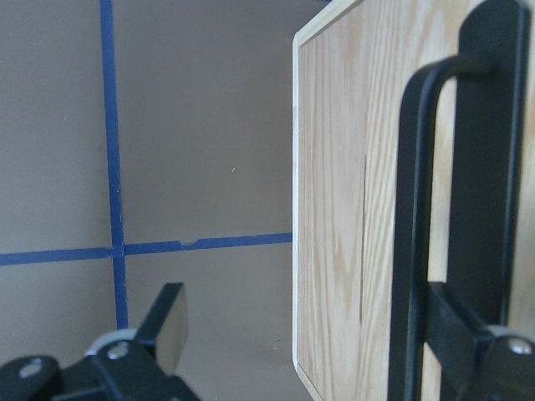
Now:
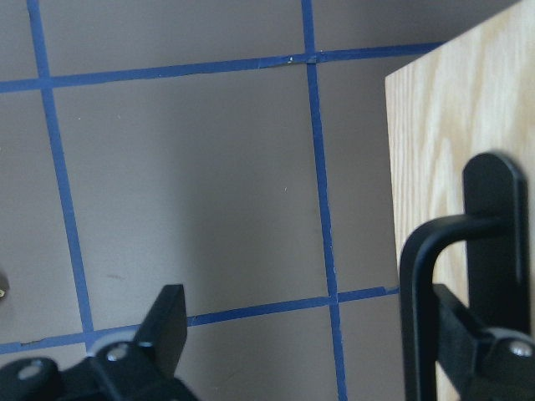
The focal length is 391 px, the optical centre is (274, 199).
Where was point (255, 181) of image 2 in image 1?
[26, 105]
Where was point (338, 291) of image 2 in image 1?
[125, 242]
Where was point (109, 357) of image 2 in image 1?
on the gripper
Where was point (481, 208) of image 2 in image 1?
moved
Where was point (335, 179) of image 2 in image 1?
[127, 115]
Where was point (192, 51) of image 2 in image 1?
out of view
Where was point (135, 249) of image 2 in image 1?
out of view
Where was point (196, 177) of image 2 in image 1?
out of view
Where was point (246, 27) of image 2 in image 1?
out of view
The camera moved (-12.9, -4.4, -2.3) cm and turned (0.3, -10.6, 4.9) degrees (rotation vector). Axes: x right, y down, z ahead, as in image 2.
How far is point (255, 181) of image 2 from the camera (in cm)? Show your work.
In image 1: (26, 105)
Lens distortion: small
Corrected for the turn = (26, 105) rotated by (-0.3, 10.6, -4.9) degrees = (112, 132)
Parallax in x = 112 - 255 = -143 px
Pixels from centre = 112 - 274 = -162 px
Depth = (focal length * move right - pixels from centre * move ahead) / parallax = (391 * (-12.9) - (-162) * (-2.3)) / (-143) = (-5043.9 - 372.6) / (-143) = -5416.5 / (-143) = 37.9 cm
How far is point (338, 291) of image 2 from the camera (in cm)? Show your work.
In image 1: (125, 242)
Lens distortion: small
Corrected for the turn = (125, 242) rotated by (-0.3, 10.6, -4.9) degrees = (207, 251)
Parallax in x = 207 - 338 = -131 px
Pixels from centre = 207 - 274 = -67 px
Depth = (focal length * move right - pixels from centre * move ahead) / parallax = (391 * (-12.9) - (-67) * (-2.3)) / (-131) = (-5043.9 - 154.1) / (-131) = -5198 / (-131) = 39.7 cm
